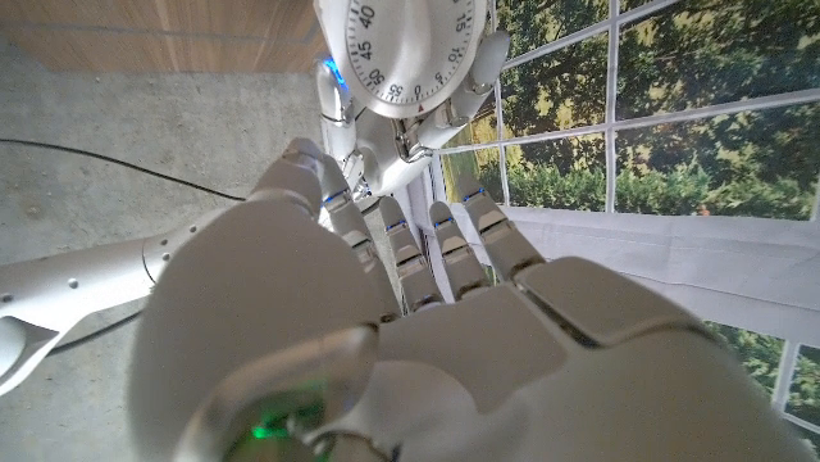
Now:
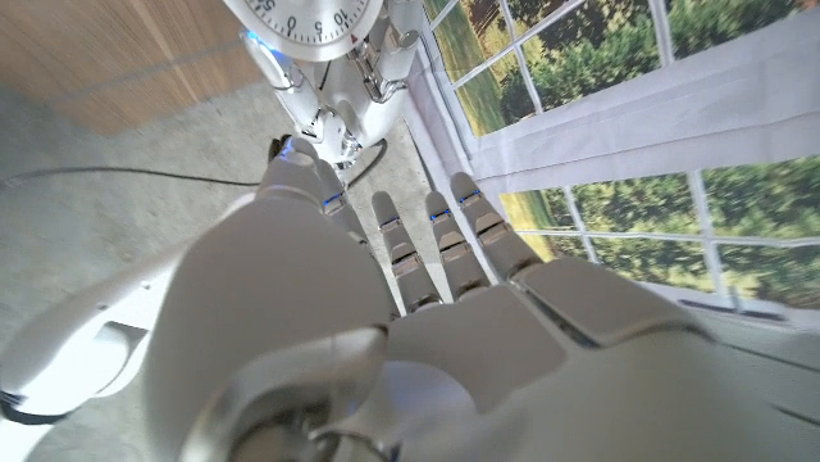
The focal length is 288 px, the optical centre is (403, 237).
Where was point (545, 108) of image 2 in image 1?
[512, 203]
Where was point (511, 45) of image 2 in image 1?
[497, 143]
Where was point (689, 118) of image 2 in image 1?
[616, 257]
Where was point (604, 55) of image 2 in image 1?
[566, 184]
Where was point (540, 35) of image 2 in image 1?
[521, 146]
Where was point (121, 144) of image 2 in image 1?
[67, 84]
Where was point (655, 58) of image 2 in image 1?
[602, 203]
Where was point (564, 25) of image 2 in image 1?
[542, 147]
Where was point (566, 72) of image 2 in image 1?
[535, 183]
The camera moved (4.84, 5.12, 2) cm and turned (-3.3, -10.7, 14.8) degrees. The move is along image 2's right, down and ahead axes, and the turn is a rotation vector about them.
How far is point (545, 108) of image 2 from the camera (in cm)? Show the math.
Same point in image 1: (512, 203)
Lens distortion: small, but non-square pixels can throw off triangulation
Depth by eye: about 55.6 cm
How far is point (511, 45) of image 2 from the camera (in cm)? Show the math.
Same point in image 1: (497, 143)
Lens distortion: small, but non-square pixels can throw off triangulation
Depth by eye: about 54.2 cm
